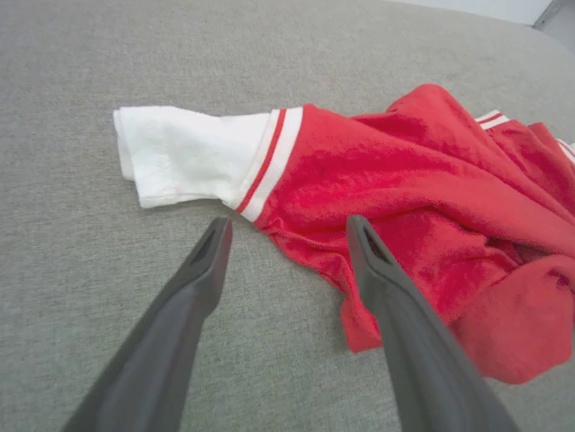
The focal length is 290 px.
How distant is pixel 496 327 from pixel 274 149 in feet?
0.449

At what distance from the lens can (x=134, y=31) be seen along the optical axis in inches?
8.64

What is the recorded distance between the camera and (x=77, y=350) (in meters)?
0.121

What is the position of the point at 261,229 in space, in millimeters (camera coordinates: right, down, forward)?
(-14, 7, 160)

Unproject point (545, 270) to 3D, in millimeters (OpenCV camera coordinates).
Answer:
(128, 27, 145)

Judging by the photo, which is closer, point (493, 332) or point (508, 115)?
point (493, 332)

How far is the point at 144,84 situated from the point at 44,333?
0.157m

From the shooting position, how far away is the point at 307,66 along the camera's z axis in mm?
241

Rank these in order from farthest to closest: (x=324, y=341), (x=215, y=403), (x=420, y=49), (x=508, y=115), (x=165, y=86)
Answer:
1. (x=420, y=49)
2. (x=508, y=115)
3. (x=165, y=86)
4. (x=324, y=341)
5. (x=215, y=403)

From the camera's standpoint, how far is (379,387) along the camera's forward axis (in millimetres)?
145

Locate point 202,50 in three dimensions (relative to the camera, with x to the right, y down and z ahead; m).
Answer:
(-0.067, -0.132, 0.224)

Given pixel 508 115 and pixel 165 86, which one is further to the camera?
pixel 508 115

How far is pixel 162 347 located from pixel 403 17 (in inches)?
16.97

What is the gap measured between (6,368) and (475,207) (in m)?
0.224

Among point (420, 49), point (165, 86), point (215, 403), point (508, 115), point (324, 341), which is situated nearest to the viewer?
point (215, 403)

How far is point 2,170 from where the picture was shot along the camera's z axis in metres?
0.143

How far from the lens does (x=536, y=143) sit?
22.8 cm

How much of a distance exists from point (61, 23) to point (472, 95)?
36.4 cm

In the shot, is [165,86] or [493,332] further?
[165,86]

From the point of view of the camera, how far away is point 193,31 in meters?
0.235

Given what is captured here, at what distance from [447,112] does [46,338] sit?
257mm

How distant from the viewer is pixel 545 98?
32.1 cm

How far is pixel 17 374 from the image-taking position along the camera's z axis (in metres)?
0.112
